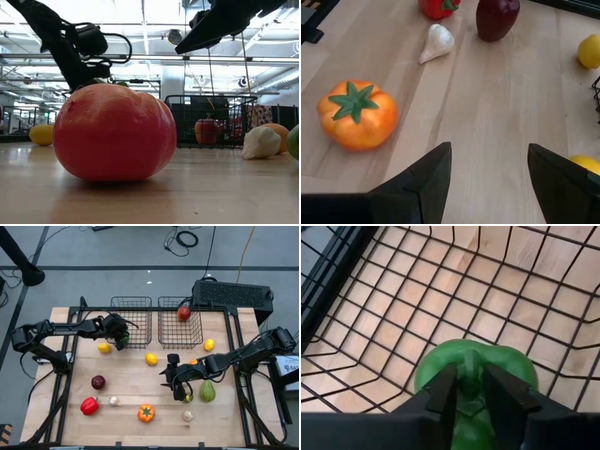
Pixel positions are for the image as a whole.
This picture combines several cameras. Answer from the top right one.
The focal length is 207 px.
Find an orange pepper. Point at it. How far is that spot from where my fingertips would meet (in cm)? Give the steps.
Where the fingertips would meet: pixel (492, 151), depth ≈ 10.9 cm
Orange pepper: pixel (358, 115), depth ≈ 20.7 cm
Ahead = object depth − fingertip depth = 20.7 − 10.9 = 9.8 cm
Right of the fingertips ≈ -12.6 cm
Down from the fingertips ≈ -2.0 cm
Straight-line distance = √(ahead² + right² + down²) = √(9.8² + (-12.6)² + (-2.0)²) = 16.1 cm
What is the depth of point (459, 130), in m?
0.28
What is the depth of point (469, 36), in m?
0.38
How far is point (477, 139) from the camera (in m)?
0.28
